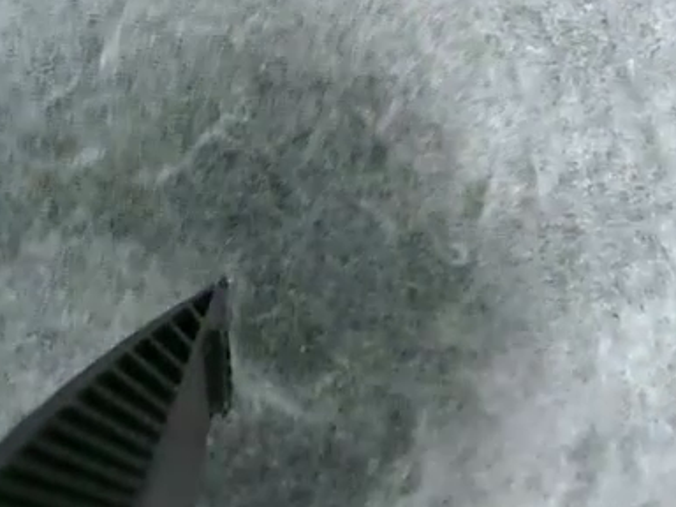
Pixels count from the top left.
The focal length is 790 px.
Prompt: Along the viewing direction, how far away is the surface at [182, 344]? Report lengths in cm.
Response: About 11.8 centimetres

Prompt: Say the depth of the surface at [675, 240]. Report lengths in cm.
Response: About 24.2 centimetres

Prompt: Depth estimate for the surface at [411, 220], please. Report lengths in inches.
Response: About 8.2 inches

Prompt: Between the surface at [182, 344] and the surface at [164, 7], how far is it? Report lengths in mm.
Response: About 106 millimetres

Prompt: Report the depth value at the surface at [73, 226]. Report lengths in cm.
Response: About 17.4 centimetres

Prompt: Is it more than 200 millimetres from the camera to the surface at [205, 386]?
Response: No

